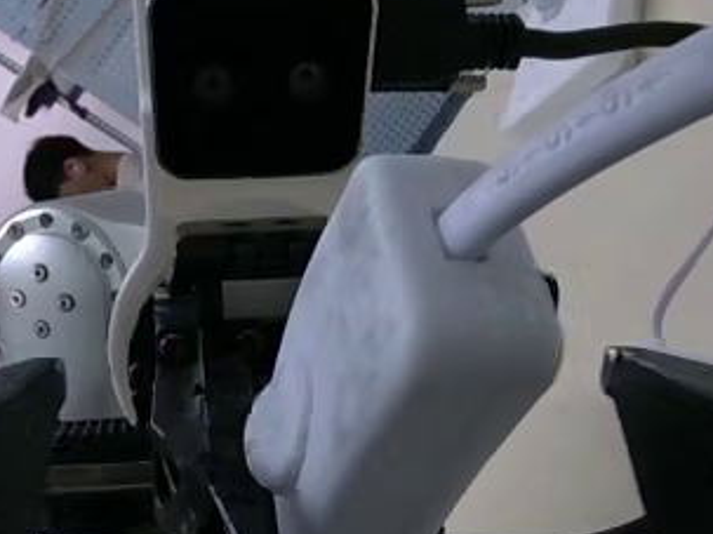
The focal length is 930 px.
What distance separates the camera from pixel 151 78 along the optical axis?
16.5 centimetres

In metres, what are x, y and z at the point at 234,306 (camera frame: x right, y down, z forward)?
(-0.024, 0.008, 0.182)

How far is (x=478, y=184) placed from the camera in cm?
7.6

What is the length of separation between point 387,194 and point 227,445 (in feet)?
0.201

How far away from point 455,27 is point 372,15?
0.028 metres

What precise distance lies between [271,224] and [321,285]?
0.100 metres

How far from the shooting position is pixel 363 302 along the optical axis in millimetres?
82

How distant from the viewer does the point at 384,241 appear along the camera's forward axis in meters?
0.080

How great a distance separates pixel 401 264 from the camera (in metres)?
0.077

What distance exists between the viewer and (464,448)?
8.3 centimetres

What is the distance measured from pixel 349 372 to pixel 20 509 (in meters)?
0.034

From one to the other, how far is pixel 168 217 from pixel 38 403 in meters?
0.097

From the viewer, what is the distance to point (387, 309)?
0.077 m

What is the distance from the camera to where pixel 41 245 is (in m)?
0.270

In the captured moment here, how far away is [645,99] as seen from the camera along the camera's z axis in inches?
2.68

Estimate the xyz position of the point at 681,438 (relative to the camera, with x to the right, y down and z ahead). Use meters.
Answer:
(0.030, 0.016, 0.090)

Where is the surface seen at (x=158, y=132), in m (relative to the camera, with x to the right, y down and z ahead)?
(-0.037, -0.025, 0.172)

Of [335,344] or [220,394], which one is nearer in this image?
[335,344]

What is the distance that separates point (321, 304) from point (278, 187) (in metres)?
0.098

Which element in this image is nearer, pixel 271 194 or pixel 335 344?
pixel 335 344
